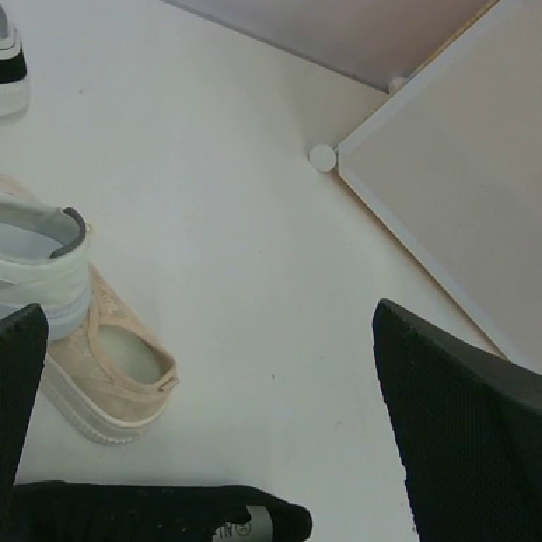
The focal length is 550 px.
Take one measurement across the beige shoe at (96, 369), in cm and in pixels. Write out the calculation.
Actual span ≈ 9.2 cm
Edge pixels: (58, 406), (143, 327)
Span in the image = sqrt((143 - 58)^2 + (406 - 327)^2) = 116 px
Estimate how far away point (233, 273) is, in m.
0.572
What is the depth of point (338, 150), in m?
0.687
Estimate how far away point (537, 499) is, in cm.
7.2
